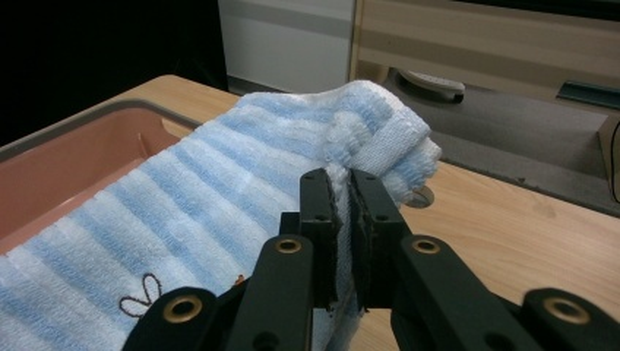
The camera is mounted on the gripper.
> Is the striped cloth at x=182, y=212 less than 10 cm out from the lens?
Nope
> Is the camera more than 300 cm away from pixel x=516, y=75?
Nope
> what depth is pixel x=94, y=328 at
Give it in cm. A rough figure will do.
11 cm
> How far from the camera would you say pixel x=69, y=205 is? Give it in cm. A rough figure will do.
38 cm
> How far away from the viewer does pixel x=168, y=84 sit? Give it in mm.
628 mm
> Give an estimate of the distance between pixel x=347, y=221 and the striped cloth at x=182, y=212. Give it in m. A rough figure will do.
0.09 m
